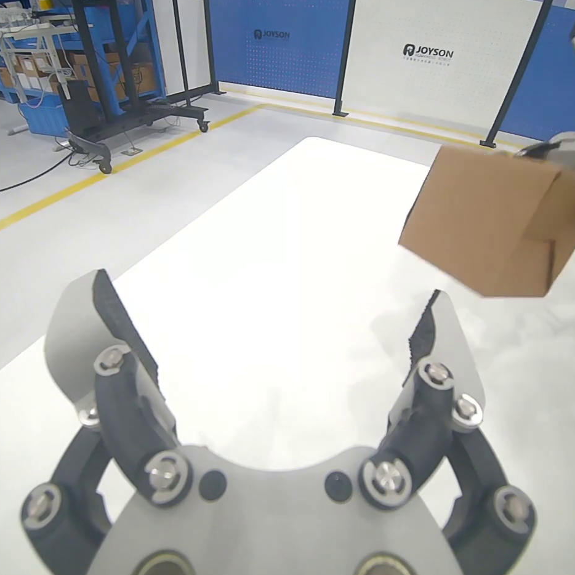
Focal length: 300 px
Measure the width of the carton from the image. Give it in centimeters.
11.4
